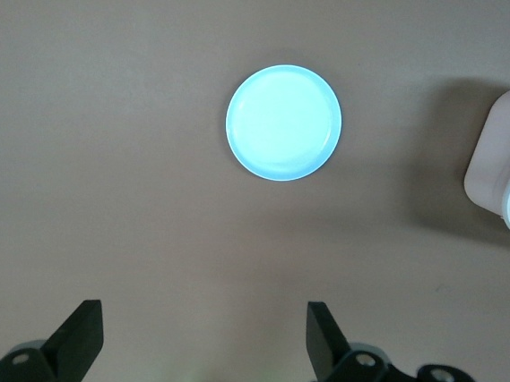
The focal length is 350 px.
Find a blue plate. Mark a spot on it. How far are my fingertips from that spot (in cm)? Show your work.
Where the fingertips would meet: pixel (204, 321), depth ≈ 16.4 cm
Blue plate: pixel (283, 112), depth ≈ 56.7 cm
Forward = object depth − fingertip depth = 56.7 − 16.4 = 40.3 cm
Right of the fingertips ≈ 10.4 cm
Down from the fingertips ≈ -18.9 cm
Distance = √(forward² + right² + down²) = √(40.3² + 10.4² + (-18.9)²) = 45.7 cm
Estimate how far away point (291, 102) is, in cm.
56.2
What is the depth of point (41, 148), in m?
0.611
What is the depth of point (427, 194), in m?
0.589
